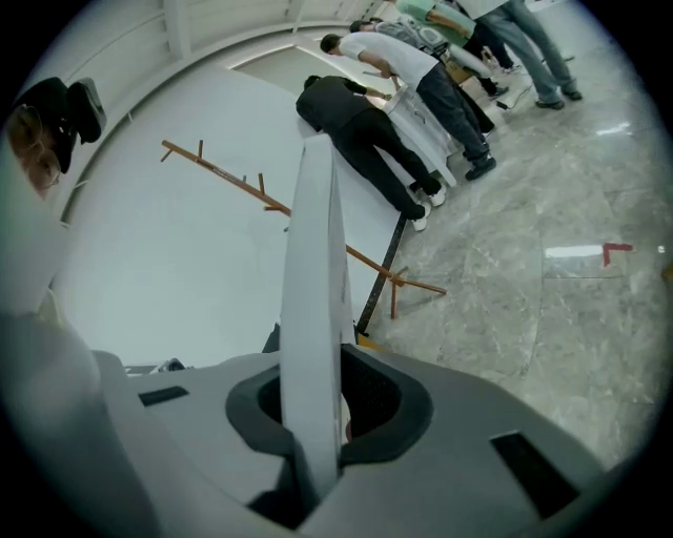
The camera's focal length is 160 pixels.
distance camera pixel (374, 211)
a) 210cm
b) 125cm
b
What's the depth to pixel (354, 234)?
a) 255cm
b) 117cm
b
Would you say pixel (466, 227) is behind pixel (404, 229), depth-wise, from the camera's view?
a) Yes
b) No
b
